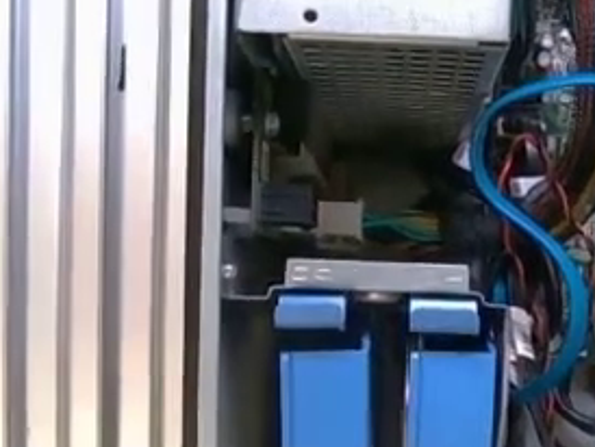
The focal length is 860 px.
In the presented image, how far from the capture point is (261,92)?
230mm

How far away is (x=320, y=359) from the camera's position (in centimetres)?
20.7

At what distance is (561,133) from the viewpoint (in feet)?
1.03

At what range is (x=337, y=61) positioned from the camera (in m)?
0.22

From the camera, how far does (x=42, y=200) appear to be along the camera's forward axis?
1.238 ft

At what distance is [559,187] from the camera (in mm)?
284

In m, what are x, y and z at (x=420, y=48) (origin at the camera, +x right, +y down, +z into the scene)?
(0.029, -0.041, 0.209)

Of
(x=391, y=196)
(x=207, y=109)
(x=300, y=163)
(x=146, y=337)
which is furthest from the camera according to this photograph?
(x=146, y=337)

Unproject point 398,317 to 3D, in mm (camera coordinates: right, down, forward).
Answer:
(26, 24, 217)

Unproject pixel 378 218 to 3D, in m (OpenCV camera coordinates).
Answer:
(0.026, -0.002, 0.274)

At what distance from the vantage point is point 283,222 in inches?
9.00

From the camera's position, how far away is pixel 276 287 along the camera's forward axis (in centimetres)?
21.1

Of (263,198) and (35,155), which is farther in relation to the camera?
(35,155)

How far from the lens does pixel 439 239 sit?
288 millimetres

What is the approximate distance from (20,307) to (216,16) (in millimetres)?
212

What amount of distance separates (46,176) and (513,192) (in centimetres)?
19.4

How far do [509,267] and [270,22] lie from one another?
0.13m

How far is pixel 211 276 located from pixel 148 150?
18.4 cm

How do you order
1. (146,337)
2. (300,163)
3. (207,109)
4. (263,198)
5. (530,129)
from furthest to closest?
(146,337), (530,129), (300,163), (263,198), (207,109)

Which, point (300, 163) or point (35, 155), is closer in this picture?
point (300, 163)

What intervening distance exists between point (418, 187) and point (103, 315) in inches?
5.56

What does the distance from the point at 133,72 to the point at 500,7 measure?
21.1 cm
